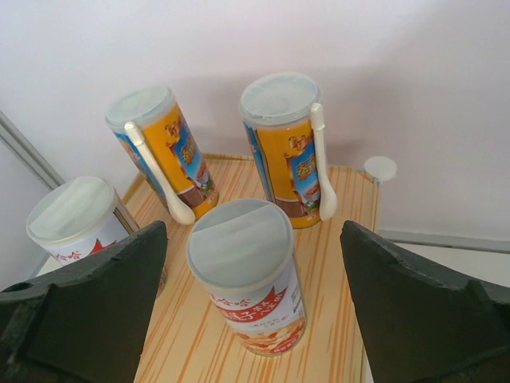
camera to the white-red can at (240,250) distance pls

17.9 cm

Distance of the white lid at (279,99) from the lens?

23.8 cm

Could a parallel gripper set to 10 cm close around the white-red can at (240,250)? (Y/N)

Y

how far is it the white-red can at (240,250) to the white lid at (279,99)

12.3 cm

